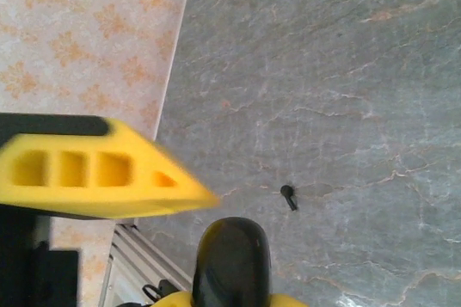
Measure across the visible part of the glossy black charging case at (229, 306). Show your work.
Real size ≈ 1.8 cm
Edge pixels: (193, 306), (267, 306)
Apparent size = 267 - 193 = 74 px
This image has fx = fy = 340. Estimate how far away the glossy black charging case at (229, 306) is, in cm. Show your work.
Depth = focal length * real size / apparent size = 340 * 1.8 / 74 = 8.3 cm
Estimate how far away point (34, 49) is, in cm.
54.6
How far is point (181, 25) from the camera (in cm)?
60.5
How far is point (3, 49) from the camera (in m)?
0.519
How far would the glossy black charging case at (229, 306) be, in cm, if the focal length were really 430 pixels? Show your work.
Depth = focal length * real size / apparent size = 430 * 1.8 / 74 = 10.5 cm
